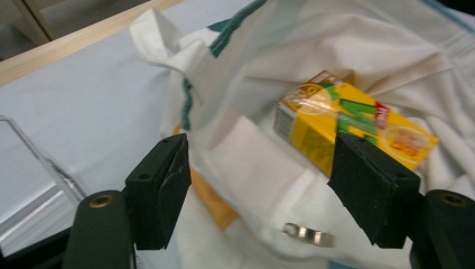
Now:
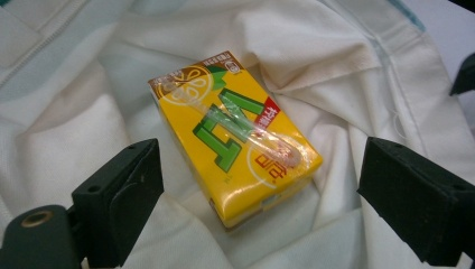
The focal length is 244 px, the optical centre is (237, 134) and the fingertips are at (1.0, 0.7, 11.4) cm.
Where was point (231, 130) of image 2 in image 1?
[362, 128]
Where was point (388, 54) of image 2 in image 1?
[451, 57]
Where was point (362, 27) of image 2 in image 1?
[425, 39]
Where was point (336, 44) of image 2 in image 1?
[416, 55]
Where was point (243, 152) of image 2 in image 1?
[379, 142]
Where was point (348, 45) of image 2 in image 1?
[427, 54]
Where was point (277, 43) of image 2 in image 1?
[368, 59]
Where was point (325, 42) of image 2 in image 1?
[406, 54]
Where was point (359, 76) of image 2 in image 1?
[432, 76]
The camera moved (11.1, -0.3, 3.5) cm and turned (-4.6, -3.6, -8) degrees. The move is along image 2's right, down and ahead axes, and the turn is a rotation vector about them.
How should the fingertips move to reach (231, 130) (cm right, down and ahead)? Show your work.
In image 1: (362, 128)
Lens distortion: small
Without the rotation = (362, 128) rotated by (4.6, 3.6, 8) degrees = (383, 127)
Shift in x = 383 - 231 = 152 px
Pixels from centre = 383 - 237 = 146 px
Depth = (focal length * move right - pixels from centre * move ahead) / shift = (244 * 11.1 - 146 * 3.5) / 152 = (2708.4 - 511) / 152 = 2197.4 / 152 = 14.5 cm
Right of the camera = (x - centre x) * depth / focal length = (231 - 237) * 14.5 / 244 = -0.4 cm
Down from the camera = (y - centre y) * depth / focal length = (130 - 134) * 14.5 / 244 = -0.2 cm
From the fingertips = (right, down, depth) - fingertips = (-0.4, -0.2, 14.5) - (1.0, 0.7, 11.4) = (-1.4, -0.9, 3.1) cm
Between the fingers? no
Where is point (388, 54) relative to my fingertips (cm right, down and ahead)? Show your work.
In image 1: (451, 57)
Lens distortion: small
Without the rotation = (451, 57) rotated by (4.6, 3.6, 8) degrees = (497, 64)
Shift in x = 497 - 388 = 109 px
Pixels from centre = 497 - 237 = 260 px
Depth = (focal length * move right - pixels from centre * move ahead) / shift = (244 * 11.1 - 260 * 3.5) / 109 = (2708.4 - 910) / 109 = 1798.4 / 109 = 16.5 cm
Right of the camera = (x - centre x) * depth / focal length = (388 - 237) * 16.5 / 244 = 10.2 cm
Down from the camera = (y - centre y) * depth / focal length = (54 - 134) * 16.5 / 244 = -5.4 cm
From the fingertips = (right, down, depth) - fingertips = (10.2, -5.4, 16.5) - (1.0, 0.7, 11.4) = (9.2, -6.1, 5.1) cm
Between the fingers? no
